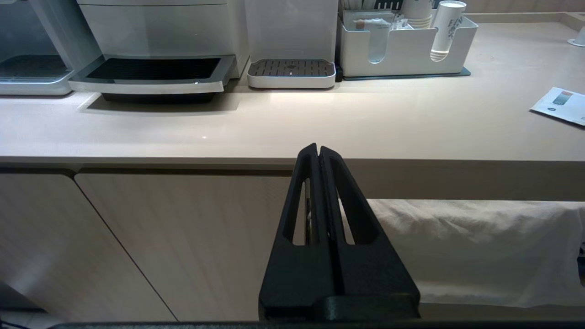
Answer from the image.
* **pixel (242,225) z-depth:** 22.7 inches
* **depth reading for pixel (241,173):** 19.1 inches
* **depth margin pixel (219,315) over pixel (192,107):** 12.4 inches
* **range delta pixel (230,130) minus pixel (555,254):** -8.9 inches
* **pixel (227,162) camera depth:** 18.5 inches
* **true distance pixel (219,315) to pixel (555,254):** 36.9 inches
